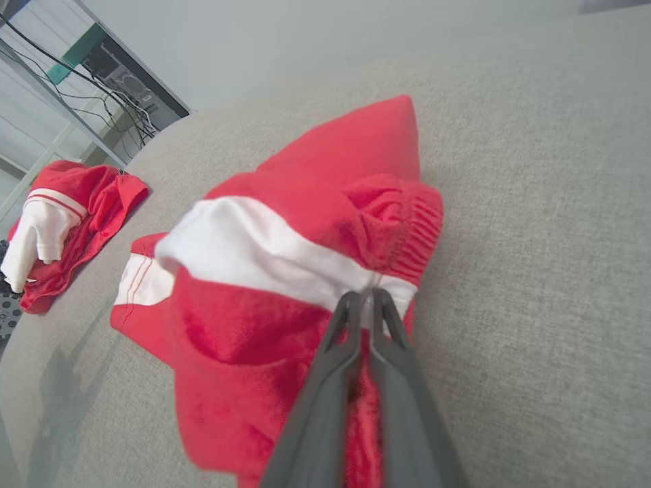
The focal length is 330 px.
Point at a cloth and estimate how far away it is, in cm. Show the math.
Position in the image: (82, 198)
Opposite edges: (7, 281), (110, 166)
Size in pixels = sqrt((110 - 7)**2 + (281 - 166)**2) = 154 px
Actual size ~ 16.7 cm
Distance from the camera = focal length * actual size / size in pixels = 330 * 16.7 / 154 = 35.8 cm
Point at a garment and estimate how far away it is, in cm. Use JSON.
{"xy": [314, 228], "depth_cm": 9.5}
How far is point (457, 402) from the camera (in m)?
0.118
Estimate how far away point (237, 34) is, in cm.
64.8
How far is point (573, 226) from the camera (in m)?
0.130
